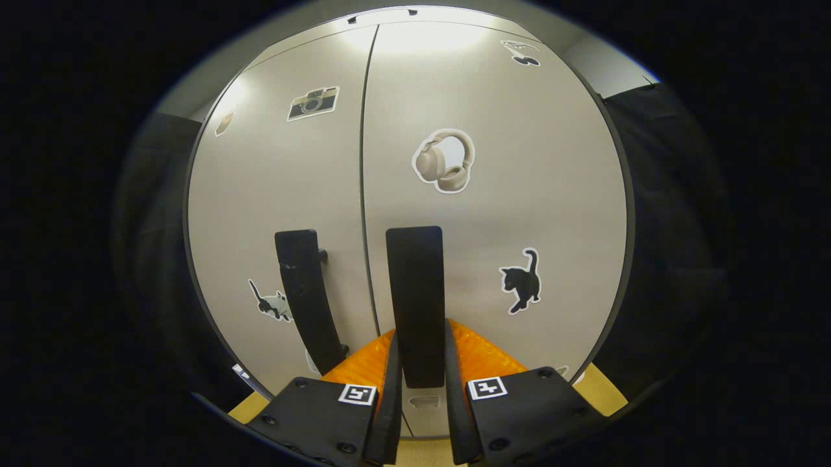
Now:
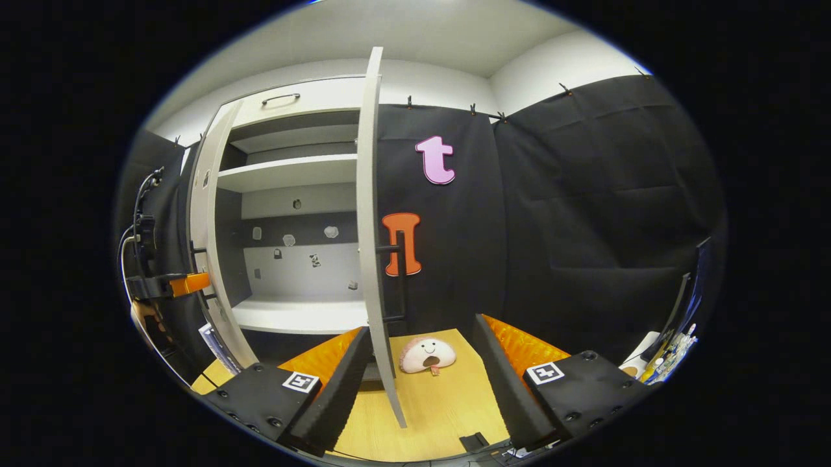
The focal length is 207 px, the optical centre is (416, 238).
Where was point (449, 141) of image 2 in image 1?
hidden
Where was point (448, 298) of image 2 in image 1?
hidden
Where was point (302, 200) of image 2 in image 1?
hidden
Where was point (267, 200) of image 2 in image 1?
hidden
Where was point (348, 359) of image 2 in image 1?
on the gripper
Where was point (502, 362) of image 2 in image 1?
on the gripper
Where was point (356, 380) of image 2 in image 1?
on the gripper
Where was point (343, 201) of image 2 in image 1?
hidden
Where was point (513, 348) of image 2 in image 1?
on the gripper
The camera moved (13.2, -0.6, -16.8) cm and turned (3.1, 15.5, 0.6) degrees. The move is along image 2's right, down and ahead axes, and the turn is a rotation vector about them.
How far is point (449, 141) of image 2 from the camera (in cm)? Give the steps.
In image 1: hidden, so can't triangulate
Depth: about 101.7 cm
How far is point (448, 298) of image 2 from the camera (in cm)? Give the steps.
In image 1: hidden, so can't triangulate
Depth: about 101.9 cm
